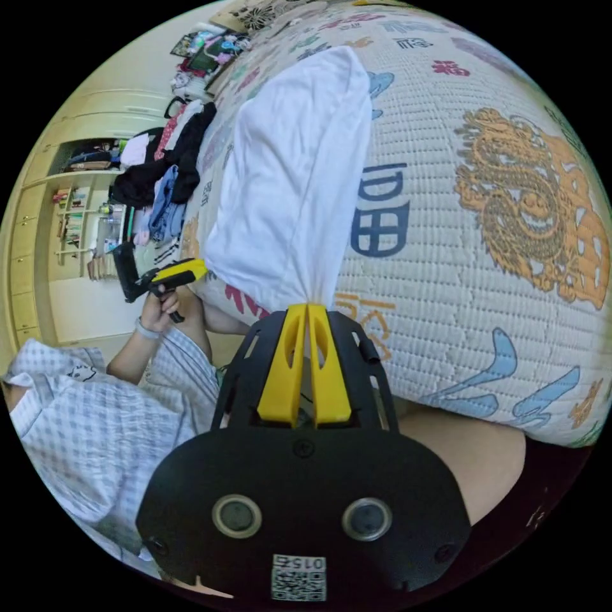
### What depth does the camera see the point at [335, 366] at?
I'd say 8 centimeters.

